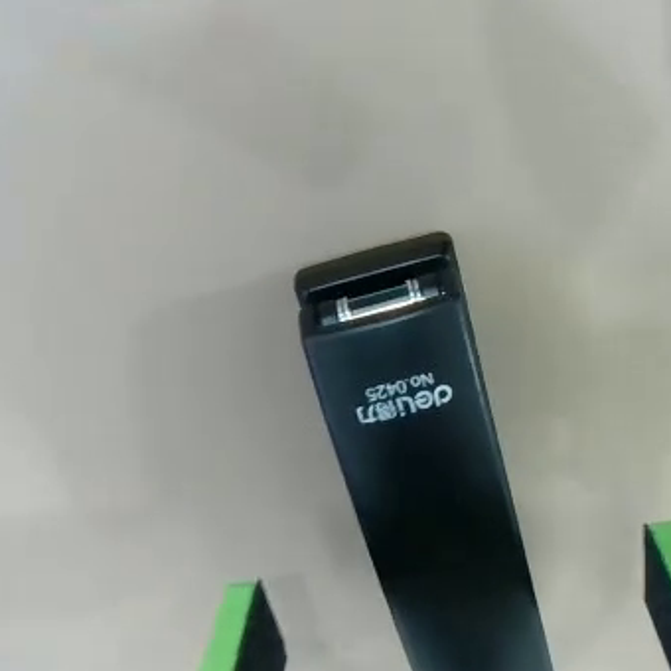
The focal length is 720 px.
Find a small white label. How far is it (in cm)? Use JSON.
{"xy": [407, 395], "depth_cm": 11.8}
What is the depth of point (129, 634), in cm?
18.6
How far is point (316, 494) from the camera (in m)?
0.170
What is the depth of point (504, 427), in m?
0.169
